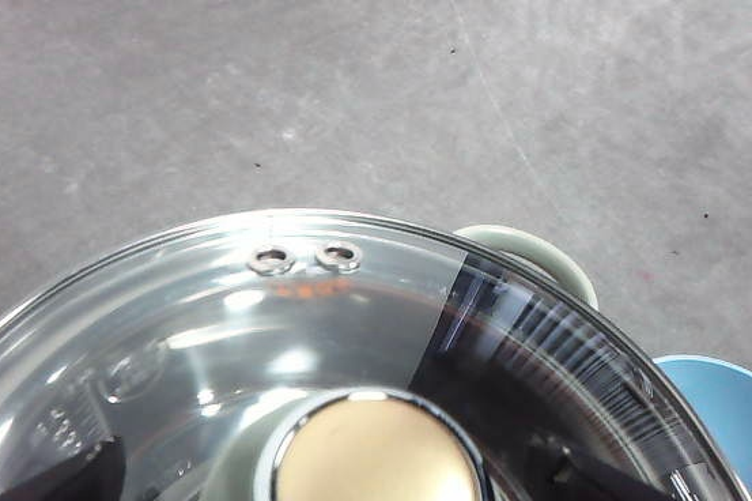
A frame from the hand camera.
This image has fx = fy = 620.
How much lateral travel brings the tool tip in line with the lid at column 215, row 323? 3.9 cm to the left
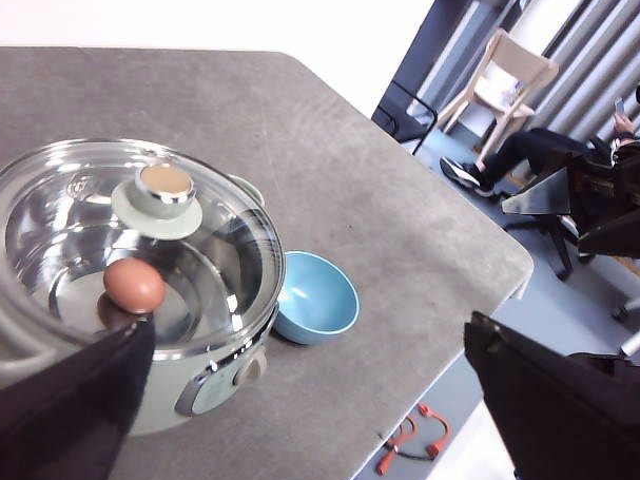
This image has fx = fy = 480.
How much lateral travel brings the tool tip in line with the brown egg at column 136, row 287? 15.1 cm to the left
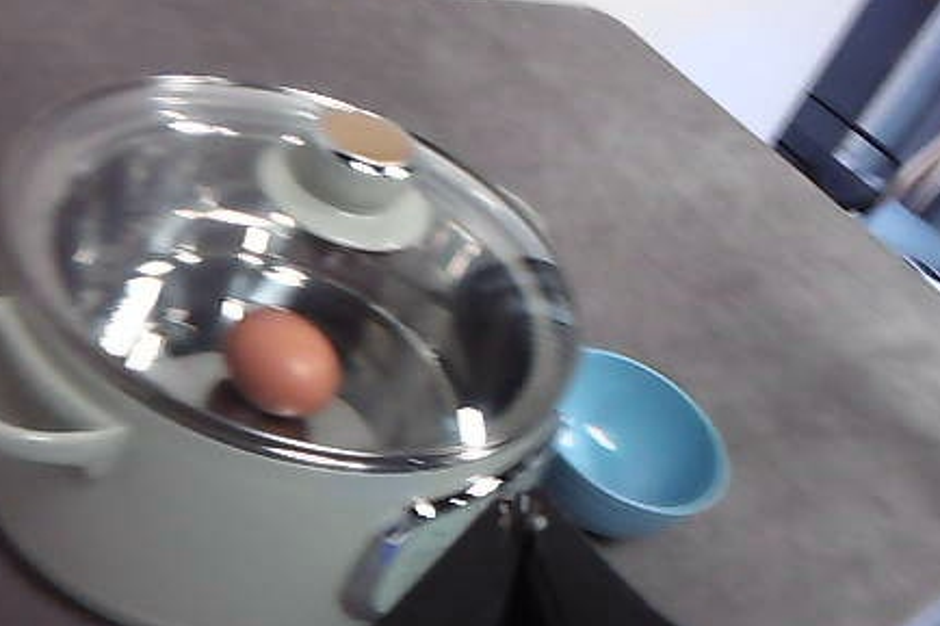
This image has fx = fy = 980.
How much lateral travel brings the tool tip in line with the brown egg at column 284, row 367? 10.2 cm to the left
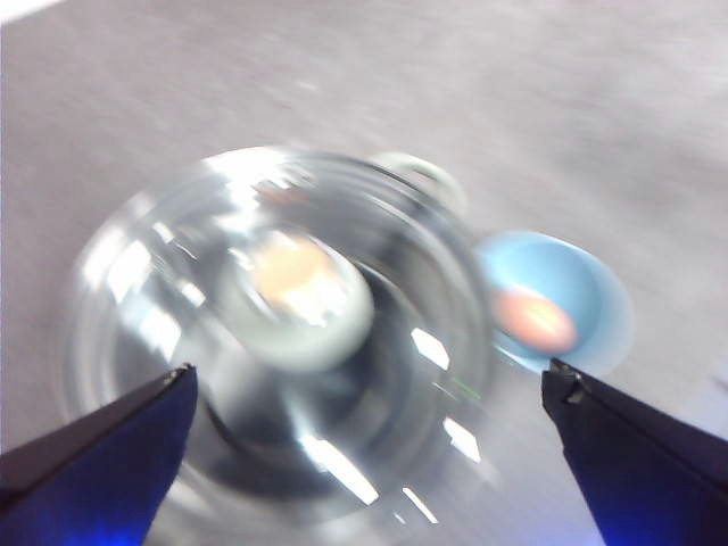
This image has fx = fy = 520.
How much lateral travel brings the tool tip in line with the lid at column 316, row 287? 2.7 cm to the left
